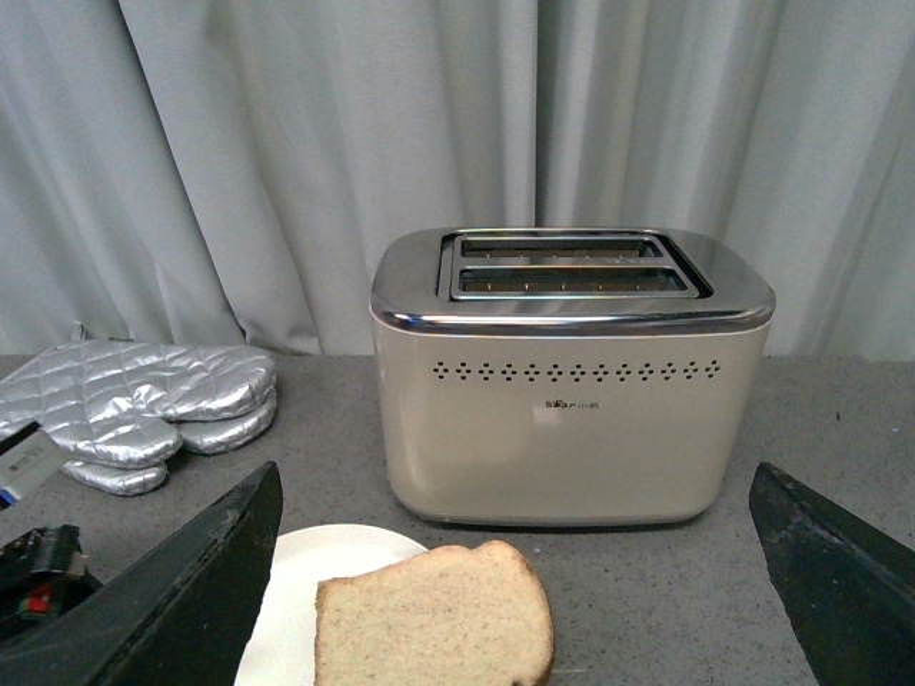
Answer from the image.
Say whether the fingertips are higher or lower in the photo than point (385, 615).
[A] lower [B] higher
[B] higher
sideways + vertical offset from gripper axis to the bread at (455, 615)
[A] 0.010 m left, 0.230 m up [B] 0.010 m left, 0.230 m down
[B] 0.010 m left, 0.230 m down
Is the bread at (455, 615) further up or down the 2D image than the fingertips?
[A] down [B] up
[A] down
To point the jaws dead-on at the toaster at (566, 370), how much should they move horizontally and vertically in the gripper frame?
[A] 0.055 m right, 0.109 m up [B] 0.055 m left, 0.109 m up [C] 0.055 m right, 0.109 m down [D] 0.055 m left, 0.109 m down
[C] 0.055 m right, 0.109 m down
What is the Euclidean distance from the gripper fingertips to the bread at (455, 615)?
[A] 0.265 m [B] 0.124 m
[A] 0.265 m
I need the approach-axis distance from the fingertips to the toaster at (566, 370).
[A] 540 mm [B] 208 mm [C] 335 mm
[B] 208 mm
